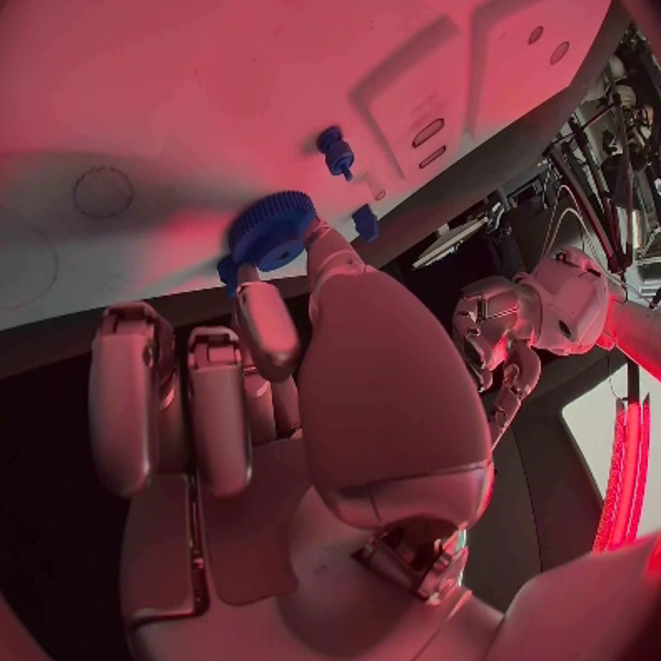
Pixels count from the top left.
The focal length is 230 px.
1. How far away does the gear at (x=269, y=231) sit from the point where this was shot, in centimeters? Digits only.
12.3
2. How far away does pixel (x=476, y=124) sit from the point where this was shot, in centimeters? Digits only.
12.4
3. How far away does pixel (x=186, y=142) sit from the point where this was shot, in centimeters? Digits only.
5.7
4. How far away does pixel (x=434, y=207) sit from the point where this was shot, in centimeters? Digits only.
33.5
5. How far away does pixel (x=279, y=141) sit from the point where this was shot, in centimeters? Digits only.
8.1
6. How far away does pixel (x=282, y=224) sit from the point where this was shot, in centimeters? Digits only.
12.4
